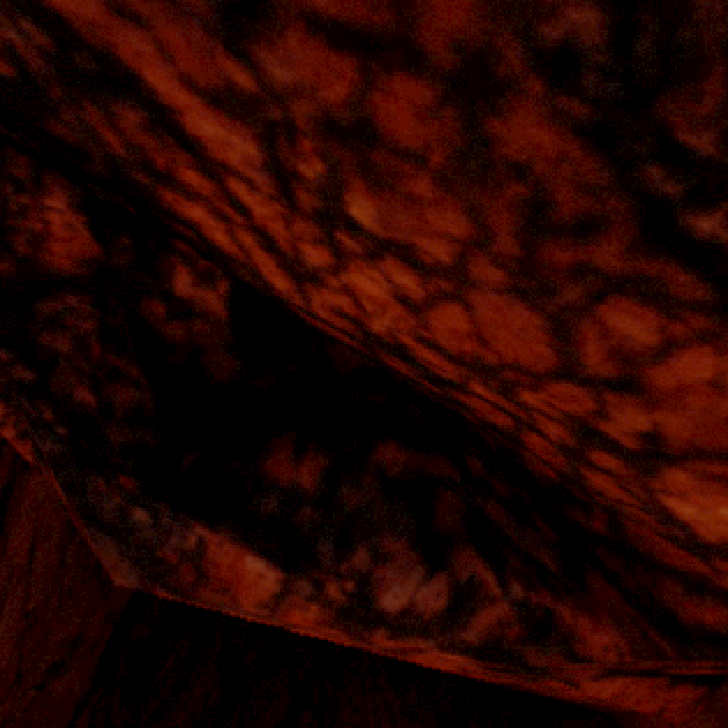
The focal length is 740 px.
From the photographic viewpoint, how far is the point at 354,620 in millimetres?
5700

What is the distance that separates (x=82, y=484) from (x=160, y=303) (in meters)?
1.69

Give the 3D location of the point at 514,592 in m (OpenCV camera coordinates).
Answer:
(1.06, 1.50, 5.32)

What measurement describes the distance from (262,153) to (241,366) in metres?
2.37

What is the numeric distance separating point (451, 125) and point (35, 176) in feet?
10.5

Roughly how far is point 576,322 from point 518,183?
0.66 m

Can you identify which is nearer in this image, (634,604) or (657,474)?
(657,474)

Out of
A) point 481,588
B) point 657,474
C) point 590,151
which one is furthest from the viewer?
point 481,588

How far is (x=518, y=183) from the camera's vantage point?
2.40m

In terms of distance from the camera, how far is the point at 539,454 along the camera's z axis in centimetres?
452

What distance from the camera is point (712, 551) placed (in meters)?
3.79

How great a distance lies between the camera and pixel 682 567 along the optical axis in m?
4.40

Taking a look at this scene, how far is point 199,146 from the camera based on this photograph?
3.46m

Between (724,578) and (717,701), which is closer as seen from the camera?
(724,578)

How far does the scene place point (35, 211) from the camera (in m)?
4.81

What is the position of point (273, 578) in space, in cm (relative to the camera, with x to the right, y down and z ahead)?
(-57, 144, 577)

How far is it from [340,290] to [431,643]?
9.49ft

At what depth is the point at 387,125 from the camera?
2.44m

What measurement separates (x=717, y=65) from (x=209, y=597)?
5.22 m

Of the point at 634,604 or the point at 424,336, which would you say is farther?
the point at 634,604

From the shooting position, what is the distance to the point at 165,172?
3.90 m

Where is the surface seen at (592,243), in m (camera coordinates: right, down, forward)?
(0.81, -0.42, 2.49)

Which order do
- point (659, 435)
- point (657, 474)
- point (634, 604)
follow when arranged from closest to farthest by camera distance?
point (659, 435) → point (657, 474) → point (634, 604)
